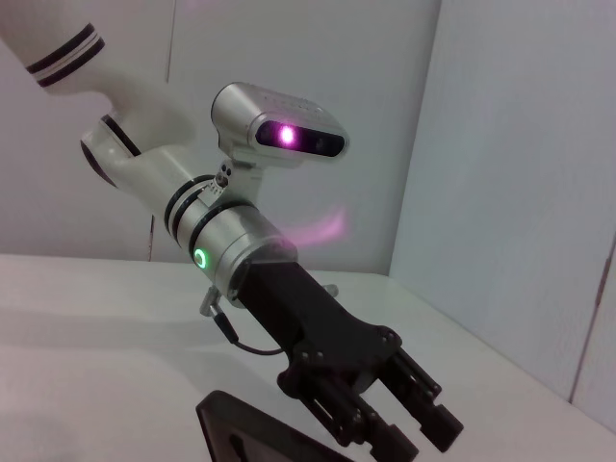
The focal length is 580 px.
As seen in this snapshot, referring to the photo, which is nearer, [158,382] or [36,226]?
[158,382]

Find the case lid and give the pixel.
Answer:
[242, 427]

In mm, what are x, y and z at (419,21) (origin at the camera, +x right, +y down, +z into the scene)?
(152, -308, 856)

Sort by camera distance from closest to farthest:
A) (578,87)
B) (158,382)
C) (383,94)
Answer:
(158,382)
(578,87)
(383,94)

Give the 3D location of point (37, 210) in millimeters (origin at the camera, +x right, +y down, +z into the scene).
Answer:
(-350, -28, 742)

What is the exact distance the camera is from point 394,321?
2.494 ft

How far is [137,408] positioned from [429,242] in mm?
539

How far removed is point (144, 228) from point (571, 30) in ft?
1.908

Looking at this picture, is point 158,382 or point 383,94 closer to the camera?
point 158,382

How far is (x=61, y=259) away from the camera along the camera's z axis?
73.9 centimetres

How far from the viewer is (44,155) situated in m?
0.727

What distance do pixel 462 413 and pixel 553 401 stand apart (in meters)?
0.136

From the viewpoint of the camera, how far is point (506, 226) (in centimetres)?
73.8

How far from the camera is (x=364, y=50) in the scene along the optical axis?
2.746 ft

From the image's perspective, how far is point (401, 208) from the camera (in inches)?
37.04

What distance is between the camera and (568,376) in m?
0.645

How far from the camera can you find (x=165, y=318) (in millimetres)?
630
